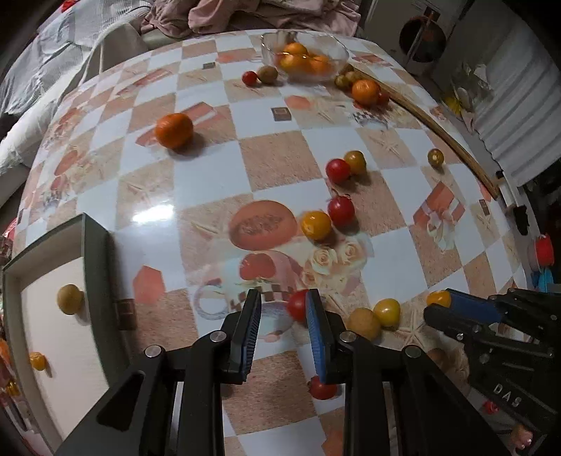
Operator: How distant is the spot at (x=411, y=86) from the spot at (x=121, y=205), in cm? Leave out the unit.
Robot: 49.5
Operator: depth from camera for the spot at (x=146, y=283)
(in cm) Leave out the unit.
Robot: 14.4
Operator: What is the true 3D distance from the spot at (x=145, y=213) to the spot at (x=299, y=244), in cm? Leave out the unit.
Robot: 13.6
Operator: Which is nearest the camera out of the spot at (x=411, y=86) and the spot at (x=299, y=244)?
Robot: spot at (x=299, y=244)
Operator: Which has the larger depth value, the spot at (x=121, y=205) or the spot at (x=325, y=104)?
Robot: spot at (x=325, y=104)
